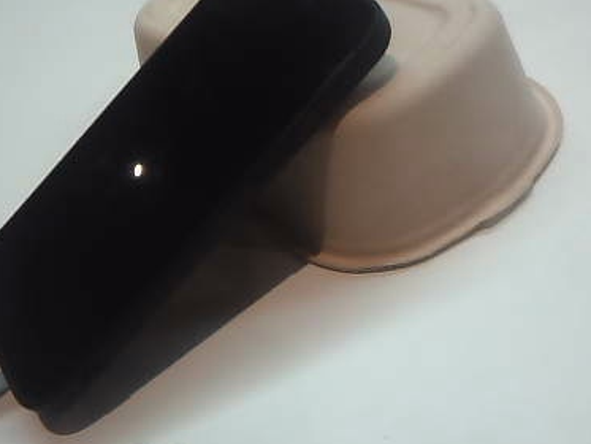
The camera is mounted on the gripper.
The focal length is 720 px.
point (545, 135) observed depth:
0.261 meters
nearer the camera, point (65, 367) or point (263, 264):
point (65, 367)
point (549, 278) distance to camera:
0.226 meters
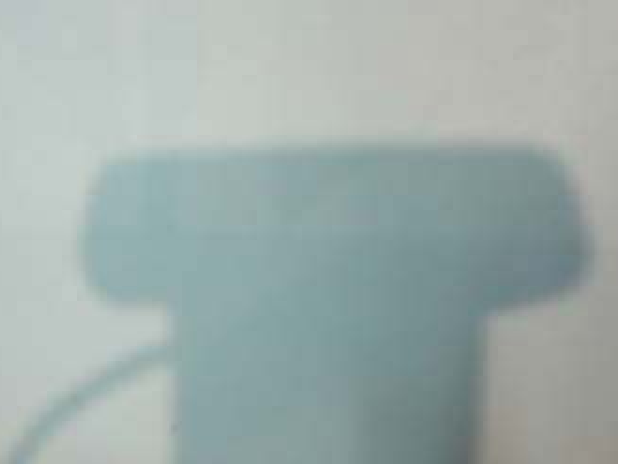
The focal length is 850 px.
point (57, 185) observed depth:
0.156 meters
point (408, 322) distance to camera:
0.147 meters
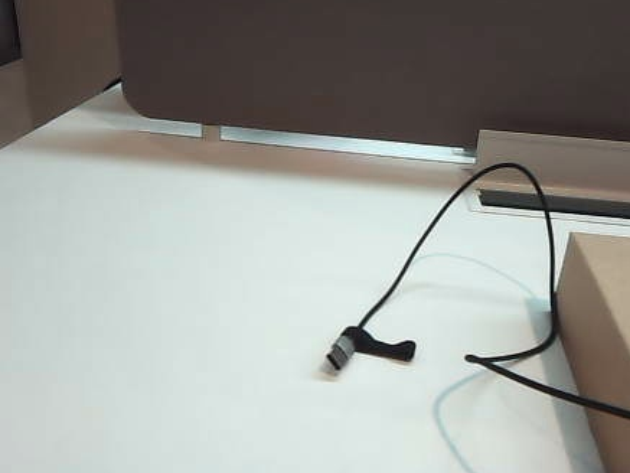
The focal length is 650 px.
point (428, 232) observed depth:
0.577 meters
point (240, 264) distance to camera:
0.525 meters
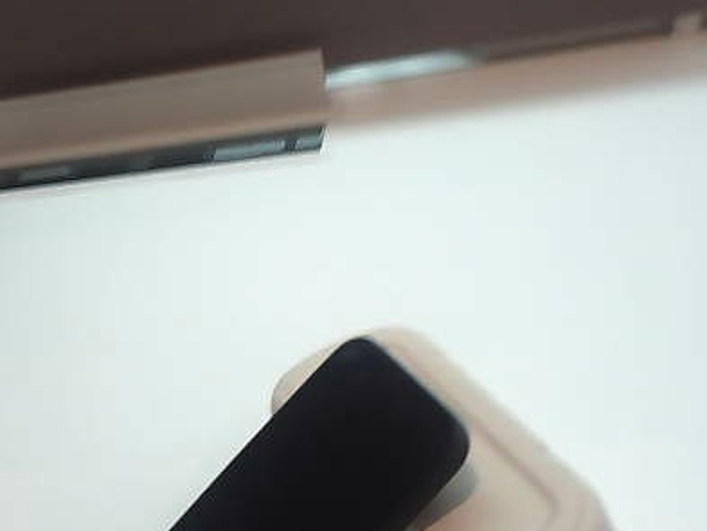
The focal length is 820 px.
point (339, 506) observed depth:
0.306 meters
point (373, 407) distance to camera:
0.326 meters
